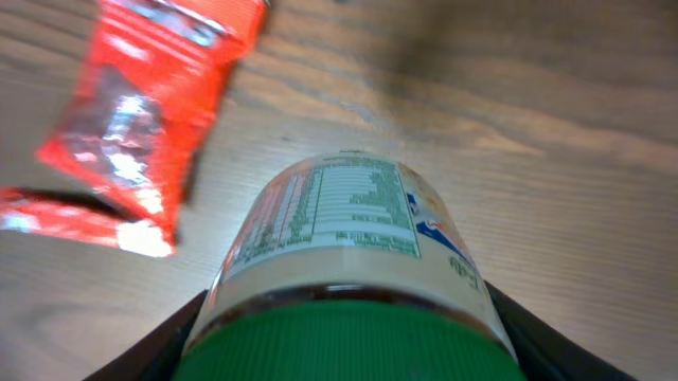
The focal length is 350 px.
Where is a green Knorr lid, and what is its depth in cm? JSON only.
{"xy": [342, 340], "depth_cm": 5.0}
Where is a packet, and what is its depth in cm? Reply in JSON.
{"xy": [167, 43], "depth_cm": 19.3}
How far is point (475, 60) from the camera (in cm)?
20.2
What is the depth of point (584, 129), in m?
0.20
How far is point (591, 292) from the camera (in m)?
0.22
